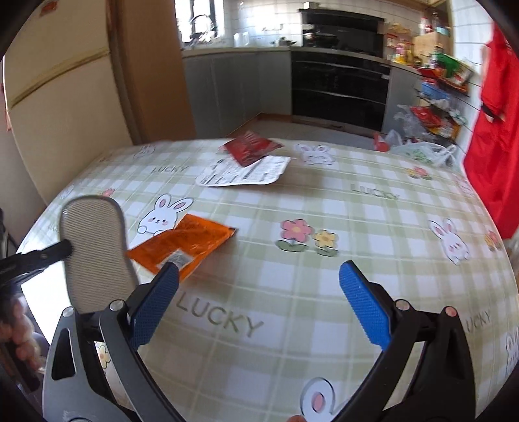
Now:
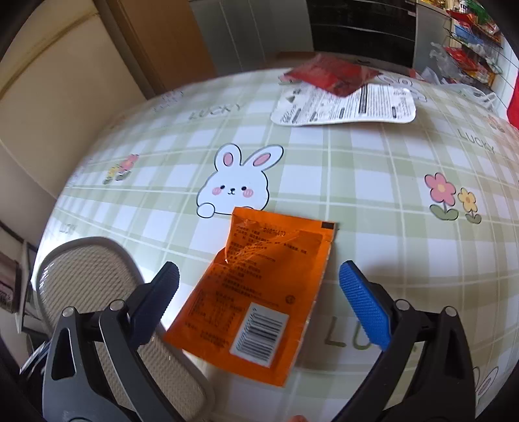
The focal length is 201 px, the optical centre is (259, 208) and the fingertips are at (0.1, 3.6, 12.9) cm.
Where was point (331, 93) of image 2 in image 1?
[239, 164]
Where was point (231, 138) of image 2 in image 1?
[169, 190]
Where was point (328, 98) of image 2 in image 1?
[235, 167]
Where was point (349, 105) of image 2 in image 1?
[242, 173]
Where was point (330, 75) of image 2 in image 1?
[244, 150]
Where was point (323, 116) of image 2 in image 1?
[223, 181]
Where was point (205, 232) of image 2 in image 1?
[137, 240]
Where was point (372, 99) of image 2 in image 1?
[257, 168]
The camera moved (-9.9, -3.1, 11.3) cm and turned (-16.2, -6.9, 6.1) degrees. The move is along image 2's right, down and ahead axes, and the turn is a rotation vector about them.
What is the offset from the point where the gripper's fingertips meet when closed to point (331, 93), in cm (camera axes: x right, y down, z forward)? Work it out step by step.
Same point in image 1: (239, 164)
Lens distortion: too large to triangulate
Estimated depth ≈ 21.2 cm
Right of the camera ≈ 9.1 cm
Down from the camera ≈ -14.5 cm
Offset = (right, down, depth) − fingertips = (9.1, -14.5, 21.2) − (0.1, 3.6, 12.9) = (9.0, -18.1, 8.3) cm
Between the fingers? no
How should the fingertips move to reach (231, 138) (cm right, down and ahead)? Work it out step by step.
Same point in image 1: (169, 190)
Lens distortion: too large to triangulate
Estimated depth ≈ 22.3 cm
Right of the camera ≈ -3.3 cm
Down from the camera ≈ -8.1 cm
Offset = (right, down, depth) − fingertips = (-3.3, -8.1, 22.3) − (0.1, 3.6, 12.9) = (-3.4, -11.7, 9.4) cm
Between the fingers? no
